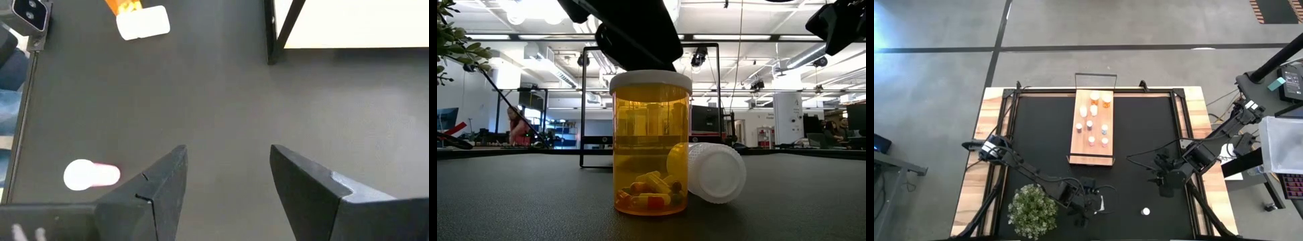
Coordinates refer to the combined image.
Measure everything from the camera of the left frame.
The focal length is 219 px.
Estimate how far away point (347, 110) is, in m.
0.260
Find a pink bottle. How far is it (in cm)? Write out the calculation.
Location: (90, 175)
Edges: (91, 161), (91, 187)
Apparent size = 187 − 161 = 26 px
Physical size ≈ 2.3 cm
Depth = focal length × physical size ÷ apparent size = 219 × 2.3 ÷ 26 = 19.4 cm
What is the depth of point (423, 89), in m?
0.263
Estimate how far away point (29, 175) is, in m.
0.257
